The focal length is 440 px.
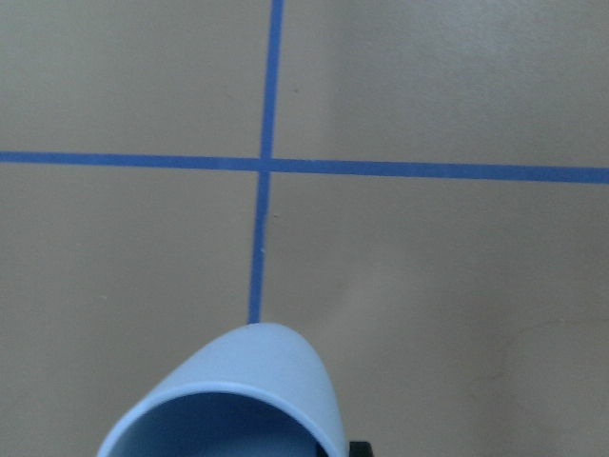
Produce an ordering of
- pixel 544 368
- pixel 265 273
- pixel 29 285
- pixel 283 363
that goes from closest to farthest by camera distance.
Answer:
pixel 283 363
pixel 544 368
pixel 265 273
pixel 29 285

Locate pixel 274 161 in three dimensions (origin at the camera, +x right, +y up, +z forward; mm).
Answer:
(-23, 50, 335)

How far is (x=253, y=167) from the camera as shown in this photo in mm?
340

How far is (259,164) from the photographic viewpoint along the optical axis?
33.9 centimetres

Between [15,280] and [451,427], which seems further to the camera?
[15,280]

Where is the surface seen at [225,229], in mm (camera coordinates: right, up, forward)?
(-62, -2, 343)

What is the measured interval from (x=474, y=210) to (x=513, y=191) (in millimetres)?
27

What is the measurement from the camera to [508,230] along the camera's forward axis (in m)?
0.290

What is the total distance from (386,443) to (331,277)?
11.9 centimetres

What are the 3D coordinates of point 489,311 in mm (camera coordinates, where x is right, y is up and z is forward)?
(122, -56, 291)

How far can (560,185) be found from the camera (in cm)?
28.4

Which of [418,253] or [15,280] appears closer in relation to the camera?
[418,253]

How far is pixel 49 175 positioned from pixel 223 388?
34.7 cm

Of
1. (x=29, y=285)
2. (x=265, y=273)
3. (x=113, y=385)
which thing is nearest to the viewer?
(x=265, y=273)

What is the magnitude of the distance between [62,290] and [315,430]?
331 millimetres

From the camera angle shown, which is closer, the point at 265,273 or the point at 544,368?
the point at 544,368

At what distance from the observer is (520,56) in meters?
0.295

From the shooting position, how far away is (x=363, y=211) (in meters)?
0.316

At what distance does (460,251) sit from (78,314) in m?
0.314

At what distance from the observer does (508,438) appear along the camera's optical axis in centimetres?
28.3

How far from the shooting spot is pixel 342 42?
0.328m

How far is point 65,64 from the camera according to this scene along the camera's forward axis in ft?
1.293

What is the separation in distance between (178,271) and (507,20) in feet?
0.992
